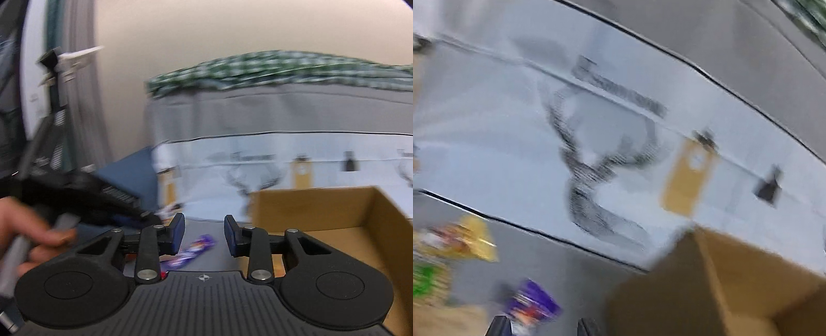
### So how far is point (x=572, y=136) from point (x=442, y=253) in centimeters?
~28.3 cm

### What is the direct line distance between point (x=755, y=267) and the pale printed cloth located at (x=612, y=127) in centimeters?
~25.3 cm

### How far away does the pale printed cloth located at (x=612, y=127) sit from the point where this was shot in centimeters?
~53.5 cm

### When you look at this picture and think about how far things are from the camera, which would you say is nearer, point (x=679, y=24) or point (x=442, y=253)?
point (x=442, y=253)

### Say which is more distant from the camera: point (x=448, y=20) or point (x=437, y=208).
point (x=448, y=20)

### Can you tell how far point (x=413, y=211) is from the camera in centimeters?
~33.8 cm

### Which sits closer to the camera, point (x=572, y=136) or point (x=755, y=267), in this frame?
point (x=755, y=267)

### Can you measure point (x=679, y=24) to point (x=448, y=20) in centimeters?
~29.0 cm

